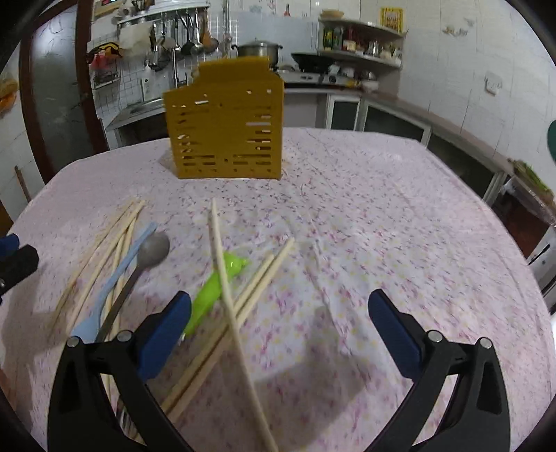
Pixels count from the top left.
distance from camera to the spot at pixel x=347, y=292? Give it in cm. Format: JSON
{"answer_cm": 15.8}

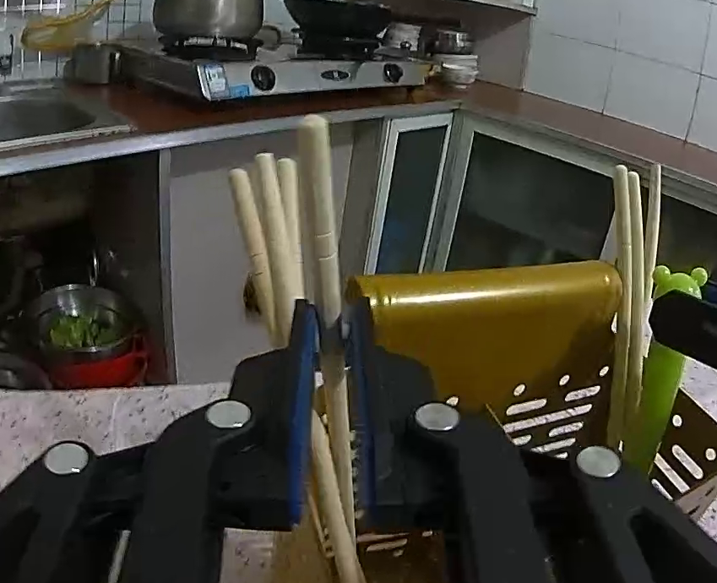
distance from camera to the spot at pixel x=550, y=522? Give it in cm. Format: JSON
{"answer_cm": 7.1}

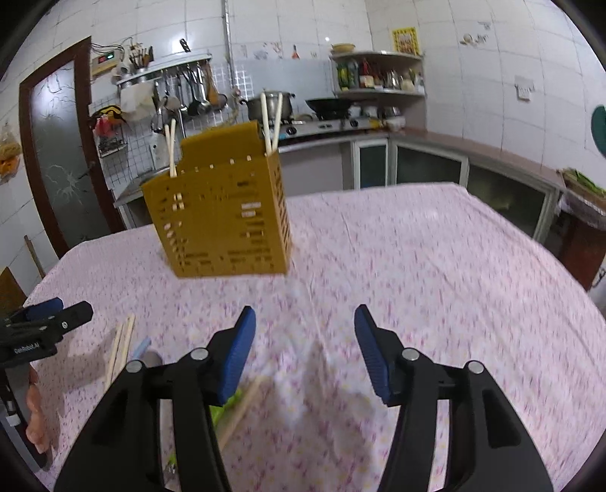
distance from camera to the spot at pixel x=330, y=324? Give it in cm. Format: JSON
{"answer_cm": 19.1}

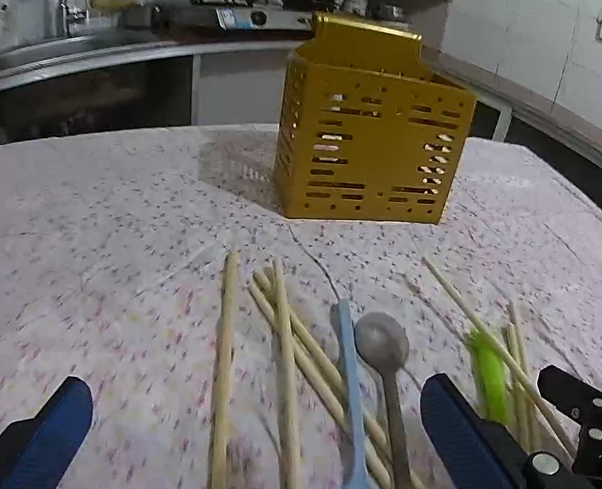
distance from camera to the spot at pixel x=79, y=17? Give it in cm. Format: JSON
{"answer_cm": 96.1}

